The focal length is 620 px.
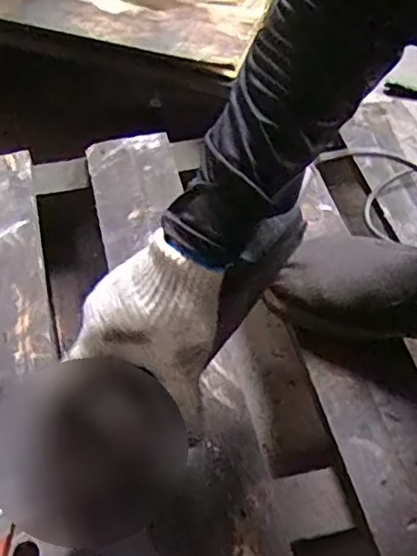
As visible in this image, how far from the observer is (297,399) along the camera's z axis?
0.68 meters

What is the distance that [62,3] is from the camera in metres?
0.77

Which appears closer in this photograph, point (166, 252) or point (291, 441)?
point (166, 252)

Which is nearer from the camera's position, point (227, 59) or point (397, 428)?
point (397, 428)

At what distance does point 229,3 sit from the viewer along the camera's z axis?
78.1cm

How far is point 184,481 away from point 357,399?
0.17 metres

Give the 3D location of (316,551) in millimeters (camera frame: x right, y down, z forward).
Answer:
(87, 220, 525)

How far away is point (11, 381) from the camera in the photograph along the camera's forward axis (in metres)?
0.56

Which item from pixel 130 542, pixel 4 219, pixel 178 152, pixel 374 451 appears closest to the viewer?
pixel 130 542

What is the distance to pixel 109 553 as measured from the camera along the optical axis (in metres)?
0.50

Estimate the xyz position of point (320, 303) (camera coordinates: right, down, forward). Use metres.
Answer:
(0.101, 0.023, 0.569)

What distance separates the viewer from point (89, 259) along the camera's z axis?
740 millimetres

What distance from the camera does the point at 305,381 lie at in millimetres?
683

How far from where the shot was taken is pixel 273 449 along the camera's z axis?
659mm

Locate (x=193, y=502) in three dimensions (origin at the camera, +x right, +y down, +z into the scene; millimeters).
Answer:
(-13, 185, 527)

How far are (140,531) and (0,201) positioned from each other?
36.8 centimetres

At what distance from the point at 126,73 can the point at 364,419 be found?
51.4 cm

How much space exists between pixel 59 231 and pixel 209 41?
0.29 metres

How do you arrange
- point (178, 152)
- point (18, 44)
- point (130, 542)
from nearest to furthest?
point (130, 542), point (178, 152), point (18, 44)

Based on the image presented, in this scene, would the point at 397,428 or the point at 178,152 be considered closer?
the point at 397,428

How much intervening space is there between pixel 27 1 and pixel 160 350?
59.1cm

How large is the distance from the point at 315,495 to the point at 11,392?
27.7 centimetres

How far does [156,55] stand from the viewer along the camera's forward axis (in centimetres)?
72.7
